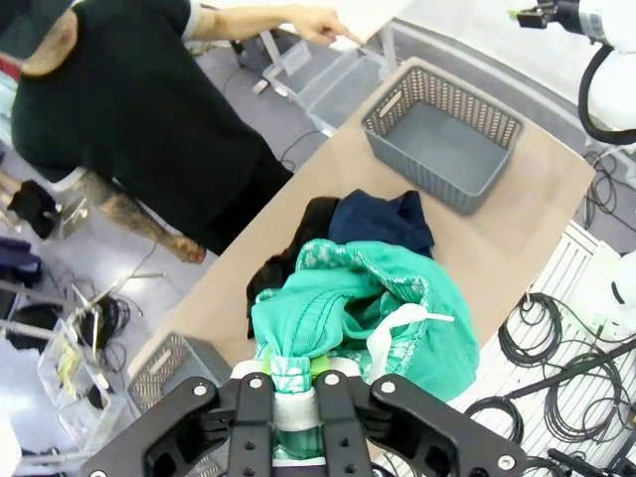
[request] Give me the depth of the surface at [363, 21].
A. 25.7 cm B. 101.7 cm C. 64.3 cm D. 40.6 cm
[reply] B
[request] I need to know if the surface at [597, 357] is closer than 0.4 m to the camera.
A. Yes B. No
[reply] B
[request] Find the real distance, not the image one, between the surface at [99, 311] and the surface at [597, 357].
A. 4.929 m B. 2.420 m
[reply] B
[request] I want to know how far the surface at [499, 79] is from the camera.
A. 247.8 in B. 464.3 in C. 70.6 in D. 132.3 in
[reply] C
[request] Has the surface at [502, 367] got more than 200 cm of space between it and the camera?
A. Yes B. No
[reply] B
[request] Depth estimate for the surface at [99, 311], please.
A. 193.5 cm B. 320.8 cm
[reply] A
